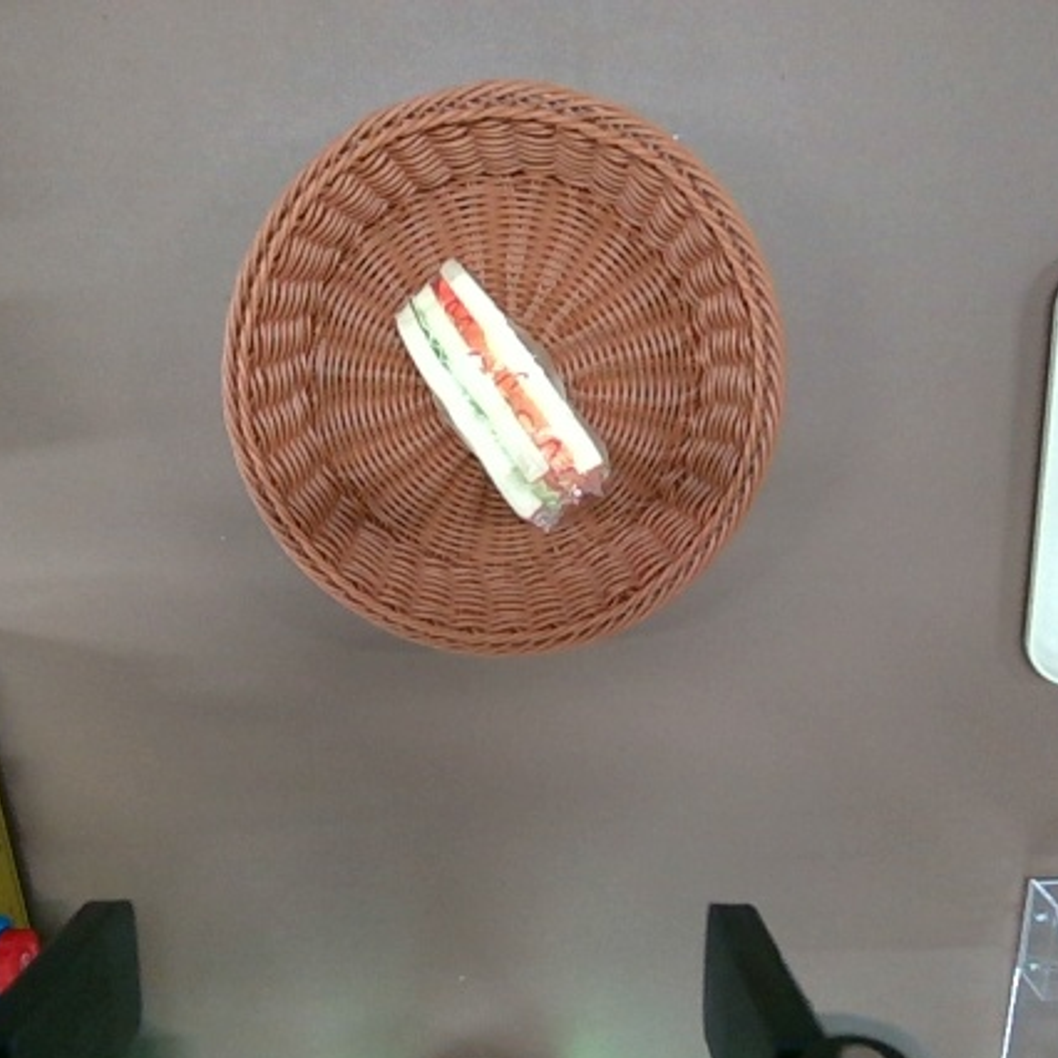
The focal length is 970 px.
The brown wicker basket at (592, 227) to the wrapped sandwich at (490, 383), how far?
about 12.0 cm
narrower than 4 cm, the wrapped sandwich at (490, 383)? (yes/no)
no
